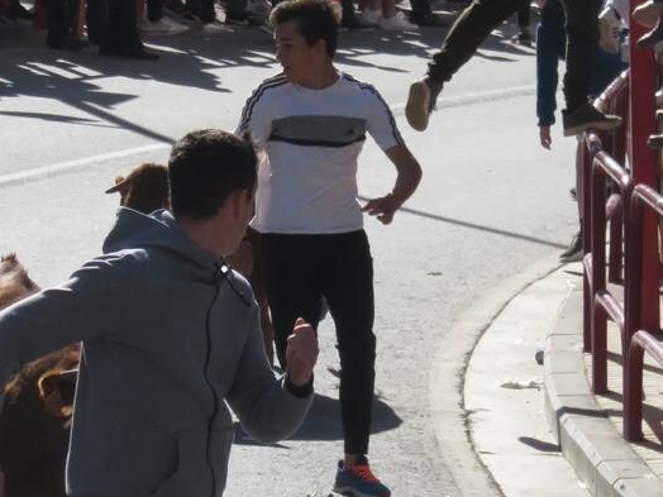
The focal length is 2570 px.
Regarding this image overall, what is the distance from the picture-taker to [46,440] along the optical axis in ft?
21.2

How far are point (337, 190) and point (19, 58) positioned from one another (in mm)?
10645

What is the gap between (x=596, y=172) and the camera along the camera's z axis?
1107 cm

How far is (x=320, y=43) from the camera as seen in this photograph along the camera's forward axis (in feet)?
29.6

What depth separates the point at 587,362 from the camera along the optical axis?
440 inches

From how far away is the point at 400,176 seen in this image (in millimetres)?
9113

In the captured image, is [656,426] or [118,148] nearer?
[656,426]

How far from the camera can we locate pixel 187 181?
540 cm

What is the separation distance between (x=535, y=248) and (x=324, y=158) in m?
5.00

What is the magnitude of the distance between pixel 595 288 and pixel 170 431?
5.40 metres

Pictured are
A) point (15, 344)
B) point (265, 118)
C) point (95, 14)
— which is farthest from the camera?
point (95, 14)

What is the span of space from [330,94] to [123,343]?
385 cm

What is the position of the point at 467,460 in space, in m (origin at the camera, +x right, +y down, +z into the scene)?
(0.52, 0.81, 9.90)

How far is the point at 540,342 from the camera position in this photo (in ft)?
39.2

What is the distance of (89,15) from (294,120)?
11.0 m

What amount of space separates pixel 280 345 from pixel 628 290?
4.74 feet

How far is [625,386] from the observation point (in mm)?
9753

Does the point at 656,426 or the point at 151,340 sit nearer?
the point at 151,340

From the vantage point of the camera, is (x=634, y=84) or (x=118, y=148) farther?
(x=118, y=148)

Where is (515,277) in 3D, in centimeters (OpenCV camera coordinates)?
(94, 15, 1324)

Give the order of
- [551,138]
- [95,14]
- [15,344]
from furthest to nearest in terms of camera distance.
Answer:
[95,14] > [551,138] > [15,344]

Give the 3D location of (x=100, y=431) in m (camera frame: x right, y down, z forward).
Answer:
(-0.48, 0.38, 5.39)

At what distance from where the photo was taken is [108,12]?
19.6 meters
